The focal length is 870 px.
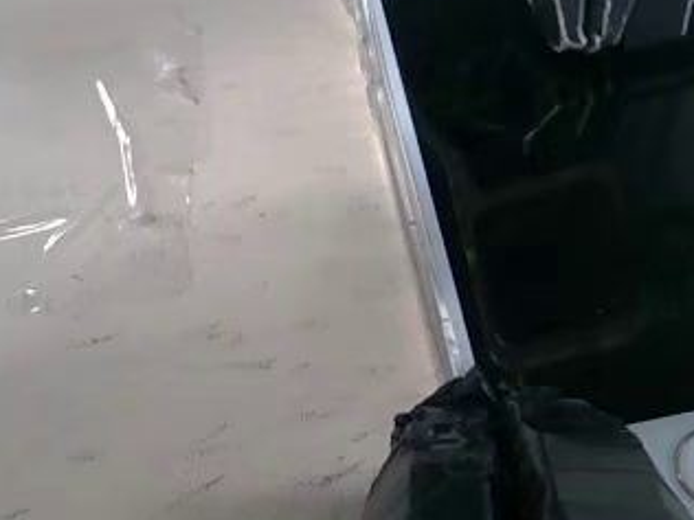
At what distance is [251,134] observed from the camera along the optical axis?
0.142 metres

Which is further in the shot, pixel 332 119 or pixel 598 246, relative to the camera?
pixel 332 119

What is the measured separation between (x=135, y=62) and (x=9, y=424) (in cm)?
6.8

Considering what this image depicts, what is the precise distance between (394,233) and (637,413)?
4.4 centimetres

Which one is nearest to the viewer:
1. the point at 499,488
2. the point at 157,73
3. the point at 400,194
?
the point at 499,488

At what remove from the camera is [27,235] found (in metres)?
0.136

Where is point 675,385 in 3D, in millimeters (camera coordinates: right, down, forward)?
(40, 15, 102)

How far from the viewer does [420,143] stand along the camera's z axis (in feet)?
0.425

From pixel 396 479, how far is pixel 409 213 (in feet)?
0.186

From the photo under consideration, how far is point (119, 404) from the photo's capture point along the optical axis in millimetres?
116

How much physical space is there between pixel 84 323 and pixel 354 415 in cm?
4.2

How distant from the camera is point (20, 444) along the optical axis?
4.51 inches

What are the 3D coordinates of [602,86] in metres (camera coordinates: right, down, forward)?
(0.038, -0.026, 0.130)

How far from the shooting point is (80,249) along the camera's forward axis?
0.133 meters

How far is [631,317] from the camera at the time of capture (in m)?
0.108

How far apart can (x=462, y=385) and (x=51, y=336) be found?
2.44 inches

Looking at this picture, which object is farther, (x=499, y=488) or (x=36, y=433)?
(x=36, y=433)

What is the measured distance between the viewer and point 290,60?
5.93 inches

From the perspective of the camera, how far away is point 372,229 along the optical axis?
12.8cm

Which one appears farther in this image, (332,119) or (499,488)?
(332,119)

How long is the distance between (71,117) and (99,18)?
0.023 meters

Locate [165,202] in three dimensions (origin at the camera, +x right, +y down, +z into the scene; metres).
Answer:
(-0.027, -0.008, 0.136)

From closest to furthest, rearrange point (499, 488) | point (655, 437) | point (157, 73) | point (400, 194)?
point (499, 488), point (655, 437), point (400, 194), point (157, 73)
